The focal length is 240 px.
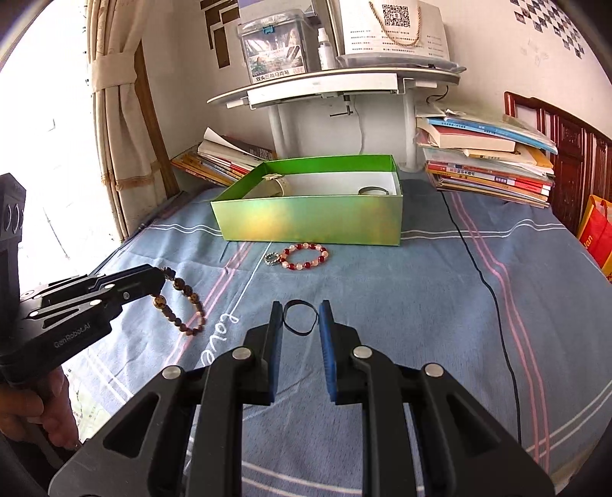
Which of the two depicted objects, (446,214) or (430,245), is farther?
(446,214)

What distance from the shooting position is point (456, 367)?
0.152 metres

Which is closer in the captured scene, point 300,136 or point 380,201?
point 380,201

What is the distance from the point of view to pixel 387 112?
1.719 ft

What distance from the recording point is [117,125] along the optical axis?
362mm

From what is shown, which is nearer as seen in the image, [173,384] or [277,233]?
[173,384]

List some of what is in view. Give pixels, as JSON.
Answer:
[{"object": "brown bead bracelet", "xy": [183, 301]}, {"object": "thin black band", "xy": [300, 317]}]

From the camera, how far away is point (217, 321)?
0.243m

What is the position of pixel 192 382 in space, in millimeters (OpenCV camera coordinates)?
(-37, 45, 64)

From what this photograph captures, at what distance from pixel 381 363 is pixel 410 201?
0.384m

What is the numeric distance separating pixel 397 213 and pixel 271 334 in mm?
236

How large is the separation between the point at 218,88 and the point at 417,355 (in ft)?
2.650

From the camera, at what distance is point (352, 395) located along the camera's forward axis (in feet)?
0.204

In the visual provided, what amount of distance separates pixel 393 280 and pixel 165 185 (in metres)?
0.618

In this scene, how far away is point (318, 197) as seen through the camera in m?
0.289

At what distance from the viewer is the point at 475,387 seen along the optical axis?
0.426 feet

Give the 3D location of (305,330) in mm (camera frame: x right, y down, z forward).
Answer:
(2, 80, 221)

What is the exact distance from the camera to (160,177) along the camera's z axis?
0.536 m
